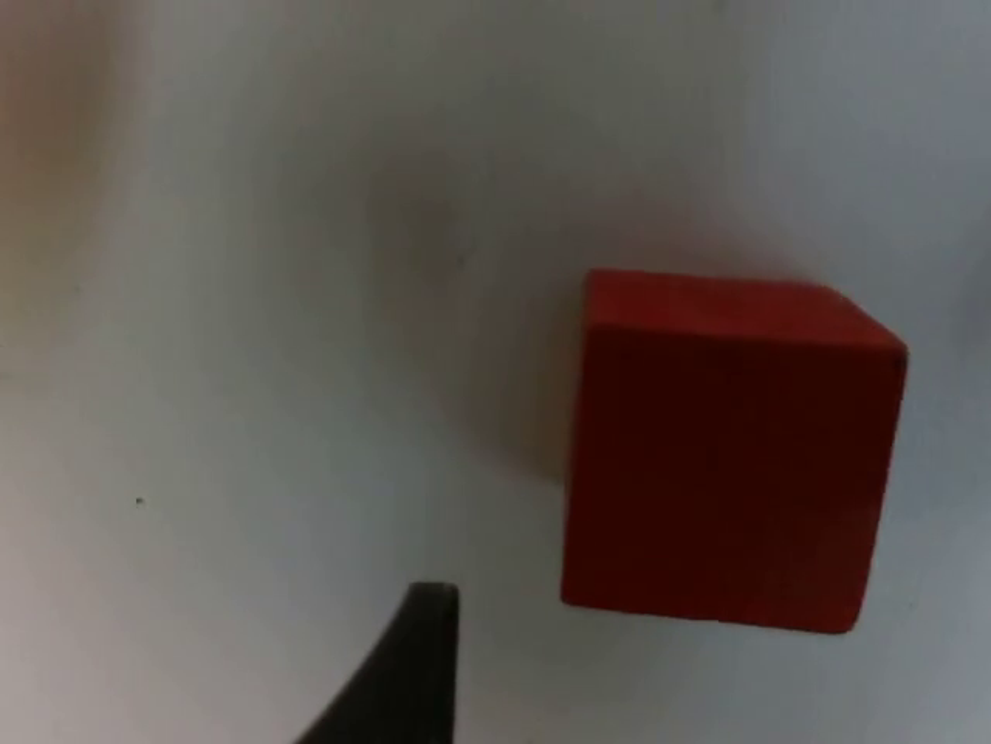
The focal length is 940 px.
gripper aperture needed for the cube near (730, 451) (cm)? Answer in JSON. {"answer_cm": 5.0}
